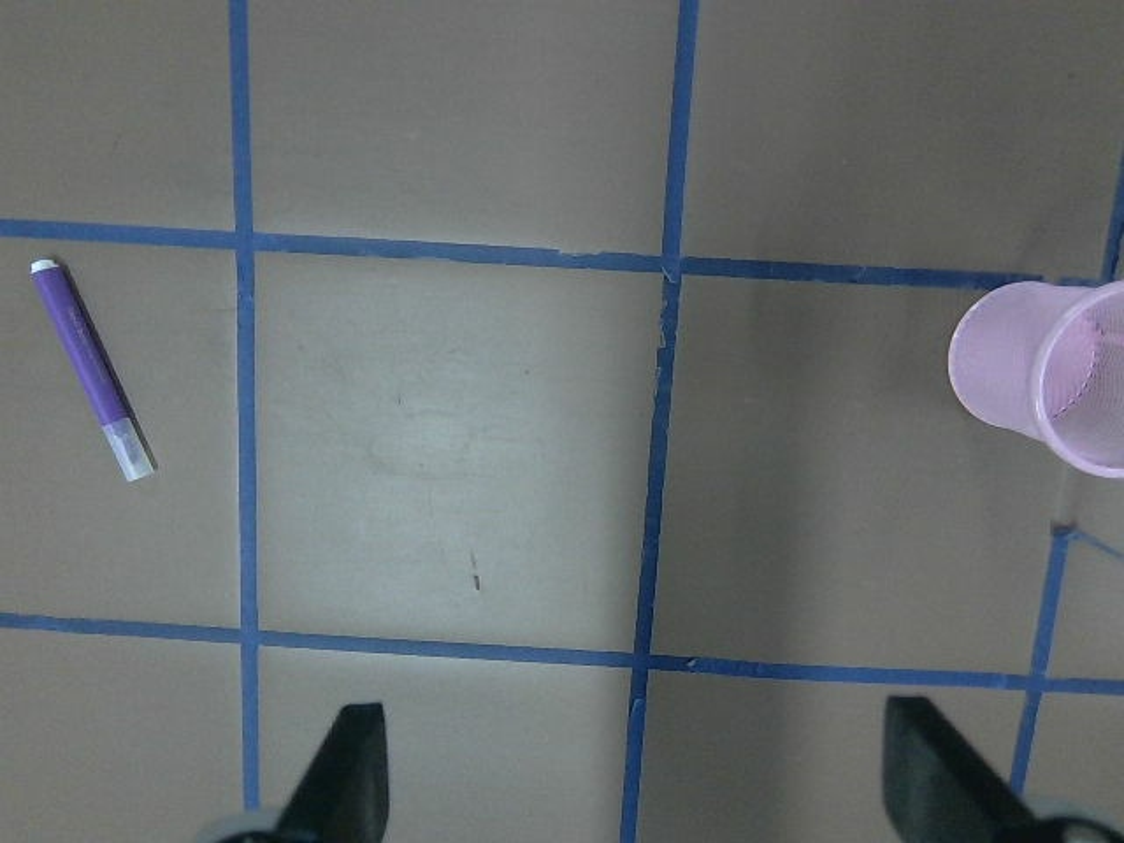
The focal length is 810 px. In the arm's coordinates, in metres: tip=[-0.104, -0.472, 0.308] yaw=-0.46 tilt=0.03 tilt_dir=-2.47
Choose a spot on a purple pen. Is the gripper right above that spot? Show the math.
Purple pen: at (48, 276)
Where the gripper would land: (599, 444)
Gap right in the image: about -0.307 m
Gap up in the image: about 0.104 m
Image right, in the arm's axes = (cos(yaw), sin(yaw)) = (cos(-0.46), sin(-0.46)) = (0.896, -0.444)
Image up, in the arm's axes = (-sin(yaw), cos(yaw)) = (0.444, 0.896)
Move = gap right * image right + gap up * image up = -0.307 * (0.896, -0.444) + 0.104 * (0.444, 0.896) = (-0.229, 0.229) m
Goal = tip + move = (-0.104, -0.472) + (-0.229, 0.229) = (-0.333, -0.243) m
Length of the move = sqrt((-0.229)^2 + 0.229^2) = 0.324 m
Lined up (within 0.02 m)? 0.324 >= 0.02, so no
